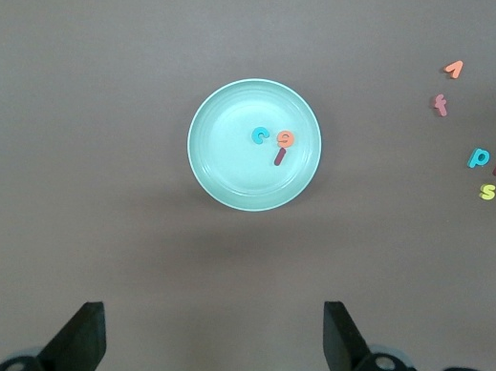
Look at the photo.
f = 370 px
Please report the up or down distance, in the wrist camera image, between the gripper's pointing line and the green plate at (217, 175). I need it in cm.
up 1.8

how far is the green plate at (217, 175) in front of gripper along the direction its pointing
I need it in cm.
40.8

